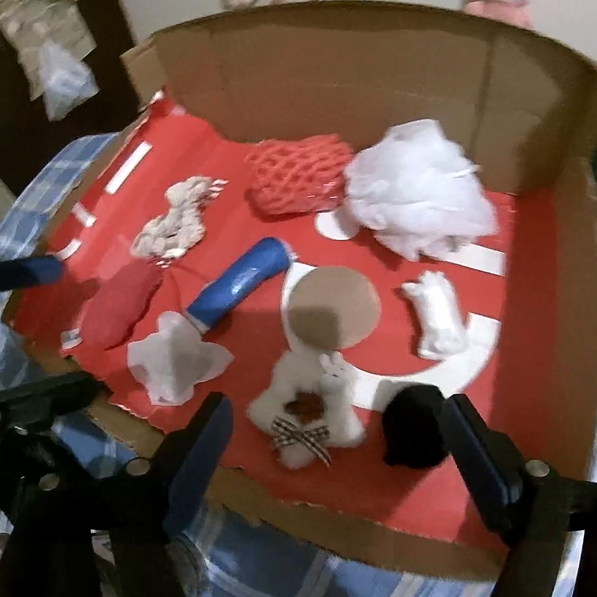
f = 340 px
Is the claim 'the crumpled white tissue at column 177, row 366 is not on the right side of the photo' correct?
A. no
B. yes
B
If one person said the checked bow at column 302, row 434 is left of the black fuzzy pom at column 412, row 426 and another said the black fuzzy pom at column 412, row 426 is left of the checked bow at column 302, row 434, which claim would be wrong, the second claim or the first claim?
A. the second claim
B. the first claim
A
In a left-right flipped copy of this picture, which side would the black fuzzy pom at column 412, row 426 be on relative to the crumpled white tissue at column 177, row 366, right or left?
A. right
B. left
B
